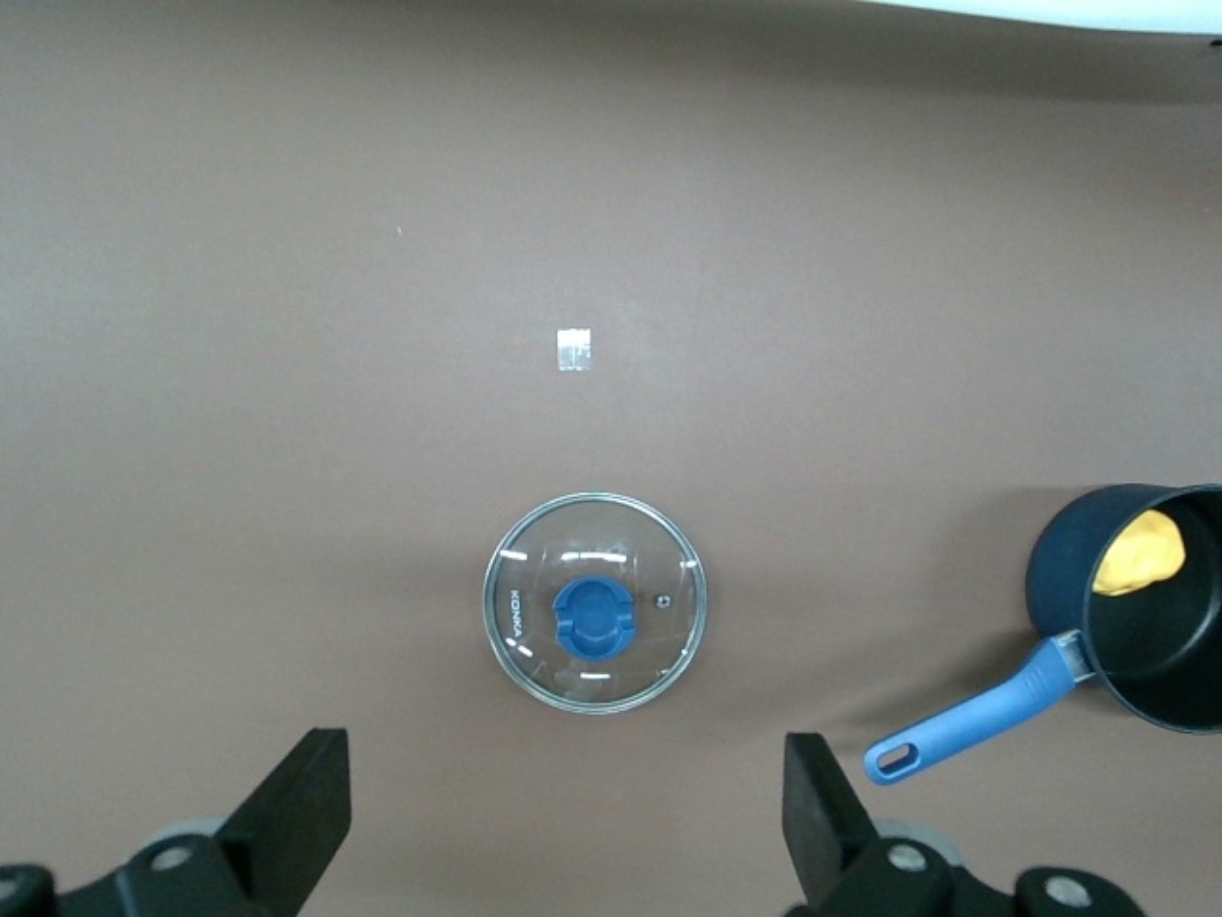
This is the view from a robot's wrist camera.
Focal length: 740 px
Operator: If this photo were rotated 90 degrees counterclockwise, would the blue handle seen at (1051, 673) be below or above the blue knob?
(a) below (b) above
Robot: b
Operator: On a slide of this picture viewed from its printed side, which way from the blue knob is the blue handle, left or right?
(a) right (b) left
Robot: a
